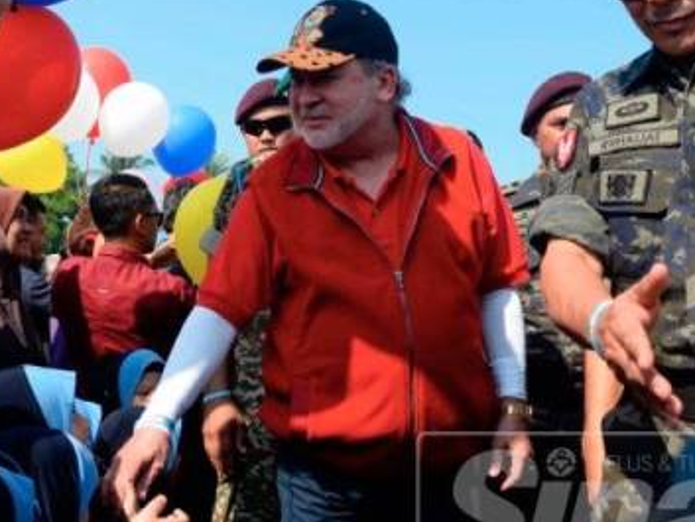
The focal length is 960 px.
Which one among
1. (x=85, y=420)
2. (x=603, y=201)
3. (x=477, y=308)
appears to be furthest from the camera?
(x=85, y=420)

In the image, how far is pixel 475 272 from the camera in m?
2.40

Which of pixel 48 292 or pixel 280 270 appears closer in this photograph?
pixel 280 270

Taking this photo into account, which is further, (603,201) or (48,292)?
(48,292)

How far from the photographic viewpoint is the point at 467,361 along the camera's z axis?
2312 millimetres

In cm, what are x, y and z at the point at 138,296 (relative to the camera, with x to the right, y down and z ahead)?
(-94, 16, 432)

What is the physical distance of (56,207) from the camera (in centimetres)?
2167

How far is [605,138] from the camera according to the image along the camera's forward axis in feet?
6.77

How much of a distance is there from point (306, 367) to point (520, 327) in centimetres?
61

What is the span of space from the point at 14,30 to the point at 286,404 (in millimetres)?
2716

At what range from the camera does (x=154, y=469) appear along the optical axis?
6.92ft

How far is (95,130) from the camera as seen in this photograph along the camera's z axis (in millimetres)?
8235

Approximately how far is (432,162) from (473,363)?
0.51m

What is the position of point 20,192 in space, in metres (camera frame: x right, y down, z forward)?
(-1.48, -0.31, 4.32)

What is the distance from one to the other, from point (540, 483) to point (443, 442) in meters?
0.56

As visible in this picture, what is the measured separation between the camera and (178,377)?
2270 millimetres

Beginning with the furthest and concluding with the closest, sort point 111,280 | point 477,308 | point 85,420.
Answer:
point 111,280 > point 85,420 > point 477,308

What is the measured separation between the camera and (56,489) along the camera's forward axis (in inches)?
92.6

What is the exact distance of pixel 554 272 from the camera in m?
1.93

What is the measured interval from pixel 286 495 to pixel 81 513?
20.8 inches

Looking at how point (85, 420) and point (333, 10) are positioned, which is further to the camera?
point (85, 420)

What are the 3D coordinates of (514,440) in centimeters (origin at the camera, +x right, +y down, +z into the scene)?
(41, 44, 237)

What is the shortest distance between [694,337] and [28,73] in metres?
3.39
